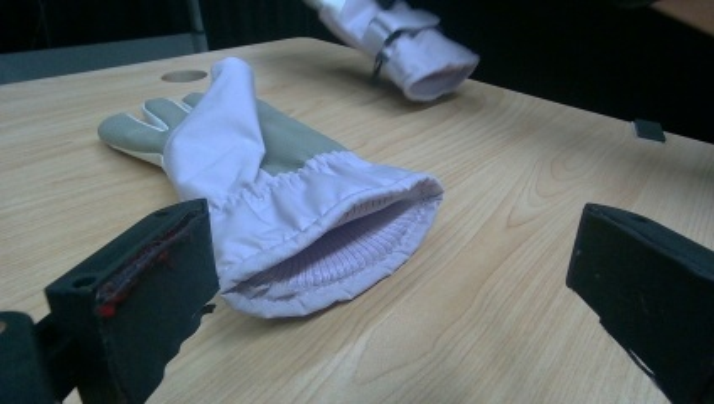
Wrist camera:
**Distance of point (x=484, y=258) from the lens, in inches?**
Estimated at 7.5 in.

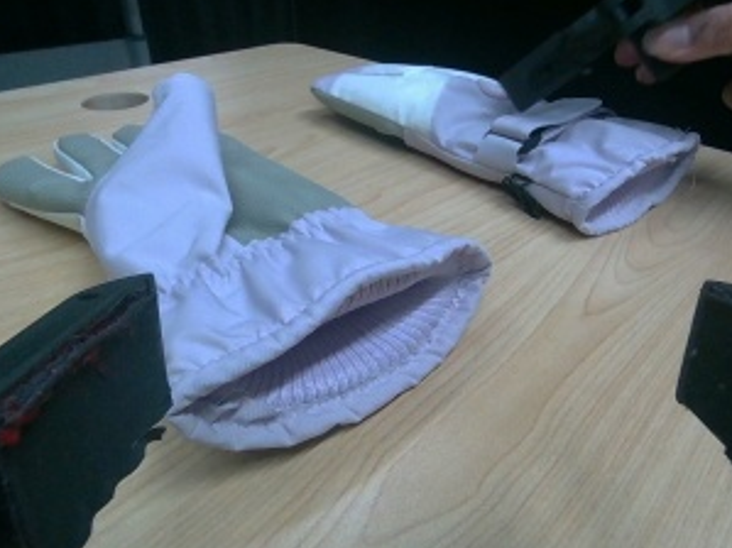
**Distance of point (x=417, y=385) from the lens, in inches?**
Estimated at 7.0 in.

